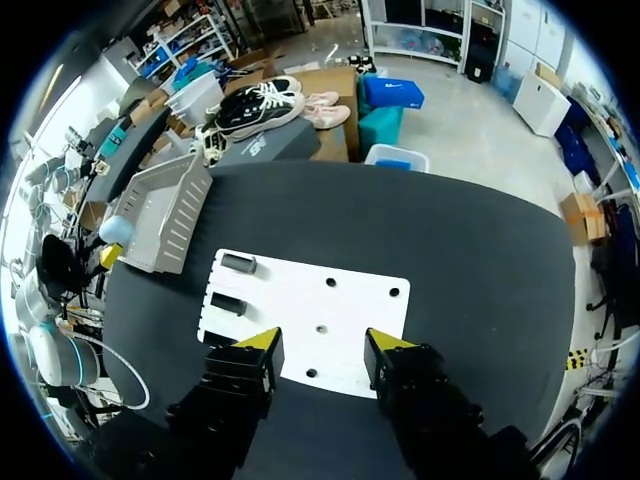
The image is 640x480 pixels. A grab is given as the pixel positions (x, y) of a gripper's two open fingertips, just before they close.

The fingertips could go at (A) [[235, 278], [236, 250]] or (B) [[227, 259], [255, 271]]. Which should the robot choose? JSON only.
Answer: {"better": "A", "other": "finger_hits_object"}

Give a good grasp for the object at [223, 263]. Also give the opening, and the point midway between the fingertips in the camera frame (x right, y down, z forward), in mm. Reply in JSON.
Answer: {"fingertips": [[240, 279], [248, 252]], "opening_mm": 42, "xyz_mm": [-118, 22, 295]}

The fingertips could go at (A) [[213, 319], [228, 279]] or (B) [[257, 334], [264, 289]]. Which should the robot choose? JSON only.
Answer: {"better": "A", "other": "misses"}

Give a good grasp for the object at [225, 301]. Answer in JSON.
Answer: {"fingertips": [[229, 317], [236, 290]]}

